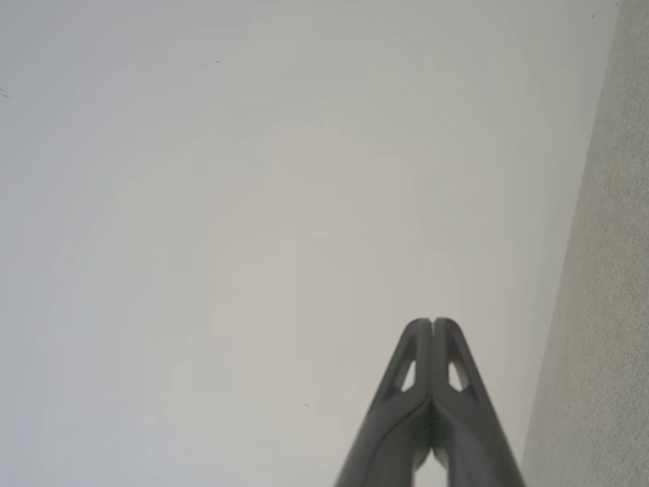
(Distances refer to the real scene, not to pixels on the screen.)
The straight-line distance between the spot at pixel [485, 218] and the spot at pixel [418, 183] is 0.10 meters.
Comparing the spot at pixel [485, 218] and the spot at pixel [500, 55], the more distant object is the spot at pixel [485, 218].
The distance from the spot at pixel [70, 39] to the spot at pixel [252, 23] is 0.21 meters.
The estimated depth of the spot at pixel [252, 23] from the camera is 0.53 meters.
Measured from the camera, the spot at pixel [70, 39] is 0.58 meters away.
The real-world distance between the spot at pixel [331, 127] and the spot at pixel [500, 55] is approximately 0.22 meters.
